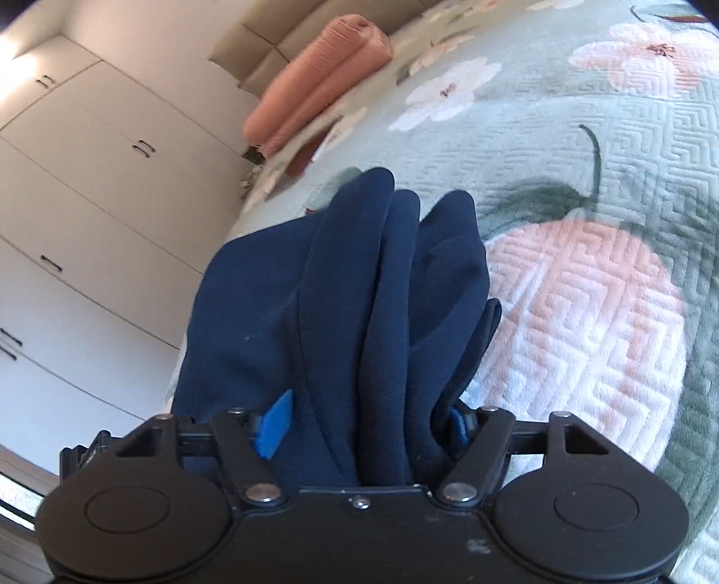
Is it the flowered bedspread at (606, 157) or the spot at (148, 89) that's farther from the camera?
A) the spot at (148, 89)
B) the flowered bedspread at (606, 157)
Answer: A
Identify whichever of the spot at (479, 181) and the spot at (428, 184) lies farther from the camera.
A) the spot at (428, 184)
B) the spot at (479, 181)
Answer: A
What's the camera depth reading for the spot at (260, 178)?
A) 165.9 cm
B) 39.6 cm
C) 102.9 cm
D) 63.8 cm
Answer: C
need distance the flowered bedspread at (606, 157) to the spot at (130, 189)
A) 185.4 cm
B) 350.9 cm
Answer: A
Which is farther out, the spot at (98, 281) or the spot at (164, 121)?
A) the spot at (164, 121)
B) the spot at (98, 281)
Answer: A
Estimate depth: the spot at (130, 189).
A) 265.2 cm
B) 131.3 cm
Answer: B
